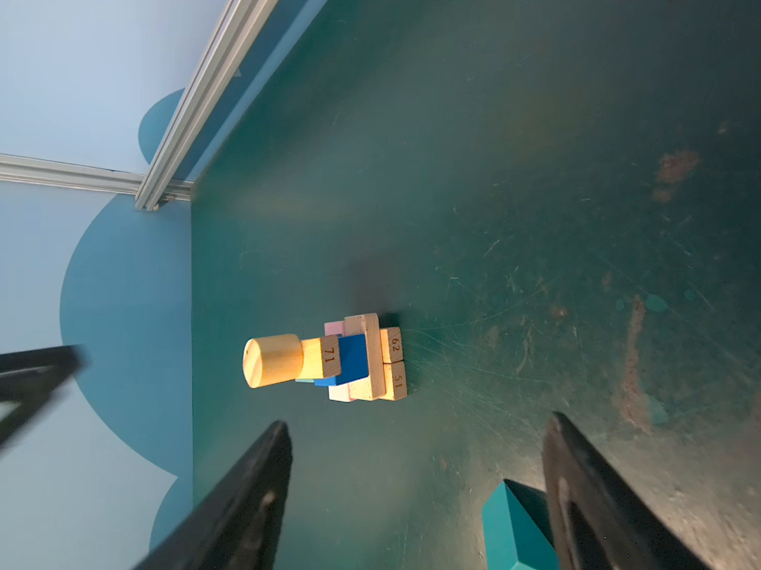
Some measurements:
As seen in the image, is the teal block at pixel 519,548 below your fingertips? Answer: Yes.
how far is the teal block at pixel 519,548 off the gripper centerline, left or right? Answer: That's 5.9 cm right.
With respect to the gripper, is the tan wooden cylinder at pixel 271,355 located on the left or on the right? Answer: Left, no doubt.
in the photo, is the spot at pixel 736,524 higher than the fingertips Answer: No.
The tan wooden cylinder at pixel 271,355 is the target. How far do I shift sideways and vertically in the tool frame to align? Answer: The gripper should go 8.7 cm left and 7.9 cm down.
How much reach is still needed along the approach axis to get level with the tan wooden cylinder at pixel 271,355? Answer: It's 11.1 cm.
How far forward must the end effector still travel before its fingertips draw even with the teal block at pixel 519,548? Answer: The teal block at pixel 519,548: 3.0 cm.
